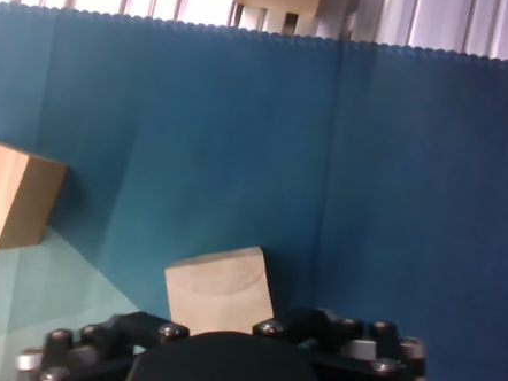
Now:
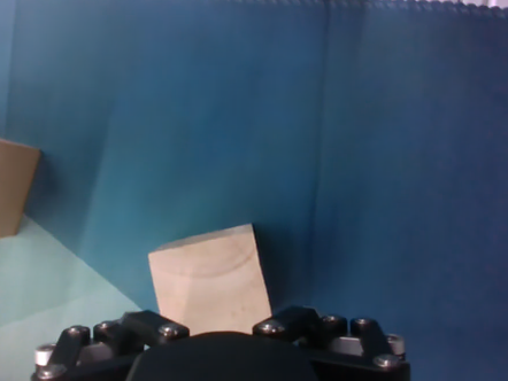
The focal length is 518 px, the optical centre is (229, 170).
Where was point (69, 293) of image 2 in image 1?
[85, 302]
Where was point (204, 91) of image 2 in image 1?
[222, 120]
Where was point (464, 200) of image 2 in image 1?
[461, 236]
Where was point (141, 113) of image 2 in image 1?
[163, 137]
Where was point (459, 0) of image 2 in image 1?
[462, 50]
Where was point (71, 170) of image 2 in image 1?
[95, 187]
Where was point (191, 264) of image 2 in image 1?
[204, 281]
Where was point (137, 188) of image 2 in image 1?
[155, 207]
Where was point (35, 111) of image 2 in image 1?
[64, 131]
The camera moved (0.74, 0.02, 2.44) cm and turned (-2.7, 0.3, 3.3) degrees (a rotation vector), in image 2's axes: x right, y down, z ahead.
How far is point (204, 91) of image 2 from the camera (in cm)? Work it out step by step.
Same point in image 1: (222, 120)
Lens distortion: small
Corrected for the turn = (222, 120) rotated by (2.7, -0.3, -3.3) degrees = (216, 96)
Disparity in x = 216 - 204 = 12 px
Pixels from centre = 216 - 229 = -13 px
Depth = (focal length · move right - pixels from centre · move ahead) / disparity = (518 · 0.74 - (-13) · 2.44) / 12 = (383.32 - (-31.72)) / 12 = 415.04 / 12 = 34.6 cm
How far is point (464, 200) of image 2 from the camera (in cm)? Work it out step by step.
Same point in image 1: (461, 236)
Lens distortion: small
Corrected for the turn = (461, 236) rotated by (2.7, -0.3, -3.3) degrees = (459, 198)
Disparity in x = 459 - 464 = -5 px, too small to triangulate
Estimated depth ≈ 33.1 cm
